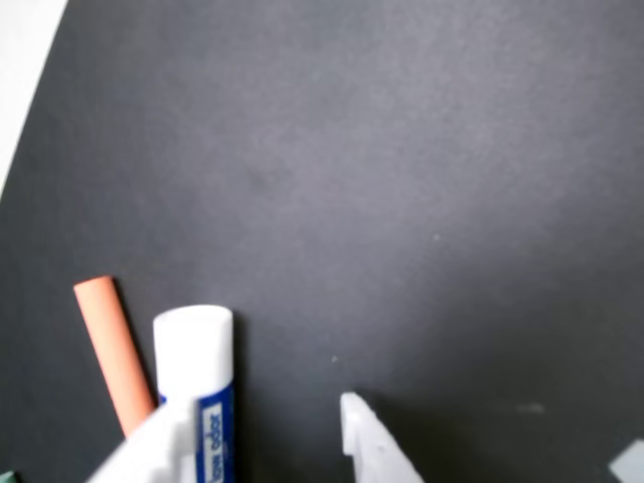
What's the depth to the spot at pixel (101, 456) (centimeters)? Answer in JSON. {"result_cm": 12.0}
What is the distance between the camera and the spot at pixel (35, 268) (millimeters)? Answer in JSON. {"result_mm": 117}
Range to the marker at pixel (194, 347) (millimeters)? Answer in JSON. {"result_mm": 85}
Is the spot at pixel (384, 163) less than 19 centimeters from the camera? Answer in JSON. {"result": true}
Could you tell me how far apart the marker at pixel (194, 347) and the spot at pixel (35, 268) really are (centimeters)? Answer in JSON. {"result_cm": 7.4}
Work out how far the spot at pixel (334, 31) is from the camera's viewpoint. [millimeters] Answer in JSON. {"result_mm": 80}
